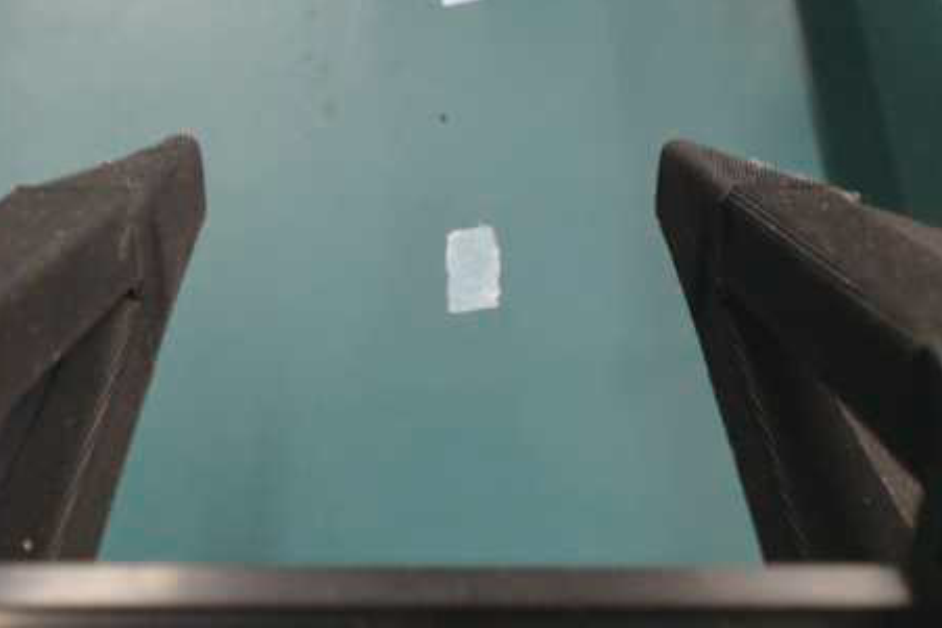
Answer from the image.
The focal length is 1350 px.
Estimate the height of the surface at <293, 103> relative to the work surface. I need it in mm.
about 0 mm
